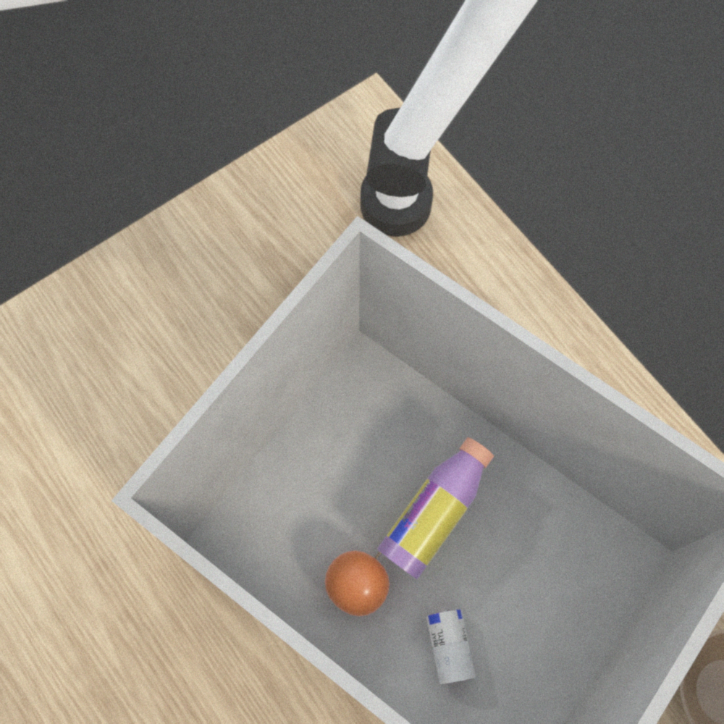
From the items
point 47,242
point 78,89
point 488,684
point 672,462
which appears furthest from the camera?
point 78,89

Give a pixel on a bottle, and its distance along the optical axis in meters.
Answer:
(436, 509), 0.808 meters

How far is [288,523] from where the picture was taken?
2.880 ft

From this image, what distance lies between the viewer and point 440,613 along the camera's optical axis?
0.818 meters

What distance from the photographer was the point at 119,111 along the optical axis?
215.1cm

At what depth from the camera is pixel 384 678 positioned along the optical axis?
32.64 inches

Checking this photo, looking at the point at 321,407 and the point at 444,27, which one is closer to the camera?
the point at 321,407

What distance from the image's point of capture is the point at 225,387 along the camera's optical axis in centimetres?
69.7

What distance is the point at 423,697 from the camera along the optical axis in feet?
2.702

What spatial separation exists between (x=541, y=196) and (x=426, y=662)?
1.450 metres

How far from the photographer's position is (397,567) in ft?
2.834

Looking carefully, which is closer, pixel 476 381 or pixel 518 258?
pixel 476 381

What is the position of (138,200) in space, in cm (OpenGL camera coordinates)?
(-51.2, 37.1, -206.8)

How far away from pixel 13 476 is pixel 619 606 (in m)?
0.602

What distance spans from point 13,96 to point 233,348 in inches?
60.59

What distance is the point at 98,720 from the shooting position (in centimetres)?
81.8

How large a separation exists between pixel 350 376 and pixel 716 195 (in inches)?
57.96

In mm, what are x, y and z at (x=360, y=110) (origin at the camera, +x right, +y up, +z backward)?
(-2, 292, -1047)
